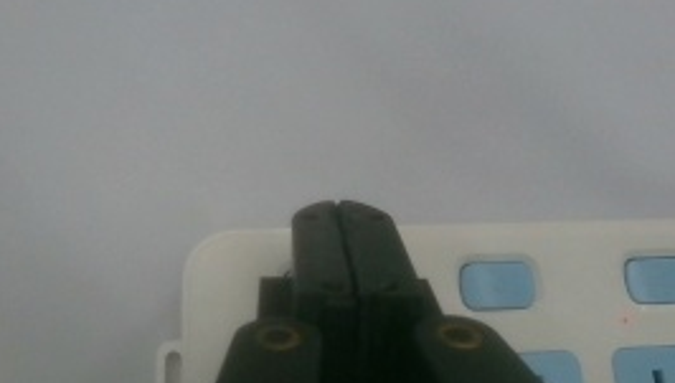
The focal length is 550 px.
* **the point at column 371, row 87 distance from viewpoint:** 182 mm
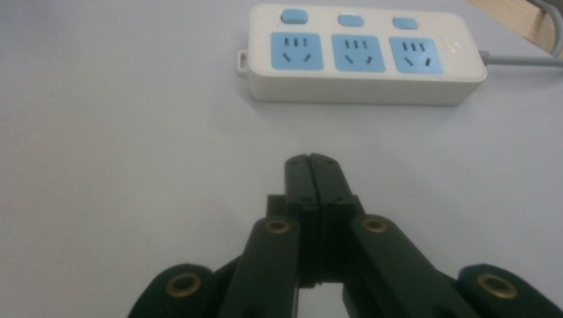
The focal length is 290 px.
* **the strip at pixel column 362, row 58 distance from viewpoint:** 200 mm
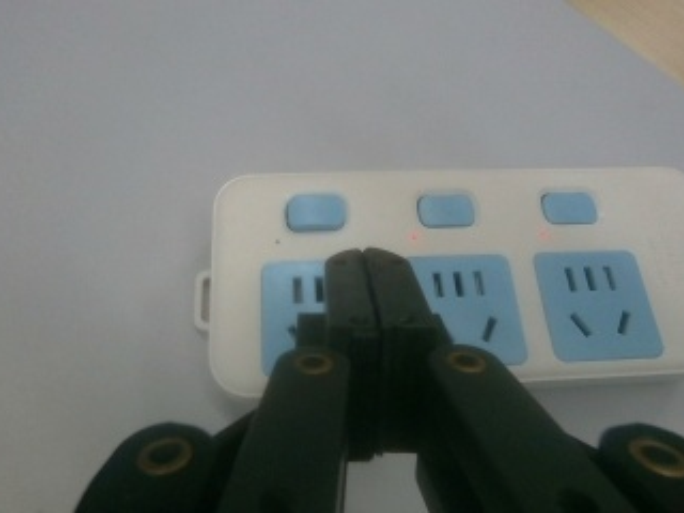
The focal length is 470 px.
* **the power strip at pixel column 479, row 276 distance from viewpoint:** 145 mm
